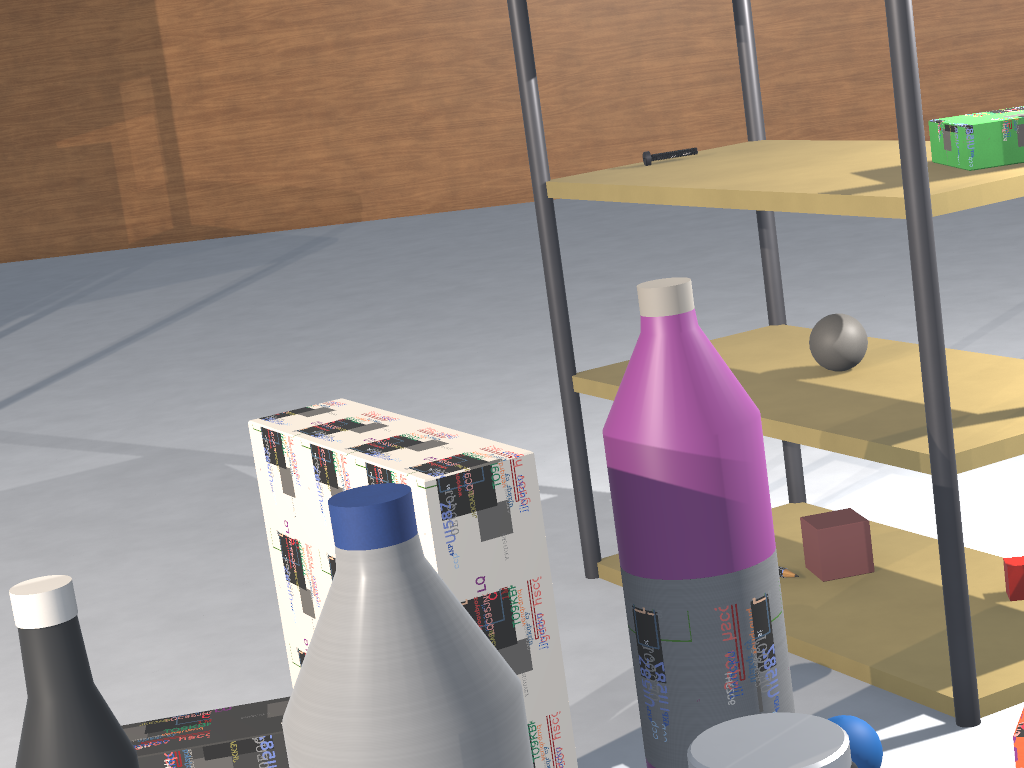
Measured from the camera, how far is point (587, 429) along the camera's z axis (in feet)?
7.001

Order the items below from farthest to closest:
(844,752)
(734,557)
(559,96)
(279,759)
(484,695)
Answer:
1. (559,96)
2. (279,759)
3. (734,557)
4. (844,752)
5. (484,695)

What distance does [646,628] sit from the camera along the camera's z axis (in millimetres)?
1082

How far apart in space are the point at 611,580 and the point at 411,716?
921 mm

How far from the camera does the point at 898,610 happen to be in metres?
1.388

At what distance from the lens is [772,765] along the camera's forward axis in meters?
0.924

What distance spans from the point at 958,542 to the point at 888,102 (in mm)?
3184

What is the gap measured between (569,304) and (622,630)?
1.534m

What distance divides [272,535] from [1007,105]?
11.436ft

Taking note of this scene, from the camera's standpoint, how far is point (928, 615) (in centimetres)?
136.9

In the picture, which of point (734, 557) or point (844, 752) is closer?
point (844, 752)

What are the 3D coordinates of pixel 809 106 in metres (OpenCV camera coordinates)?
(0.649, -0.605, 4.270)

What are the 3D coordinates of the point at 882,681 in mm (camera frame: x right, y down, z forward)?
(242, 195, 1280)

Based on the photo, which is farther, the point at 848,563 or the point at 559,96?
the point at 559,96

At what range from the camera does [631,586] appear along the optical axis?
108.6 cm

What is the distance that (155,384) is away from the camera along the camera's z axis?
9.138 feet

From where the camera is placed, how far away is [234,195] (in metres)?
4.577
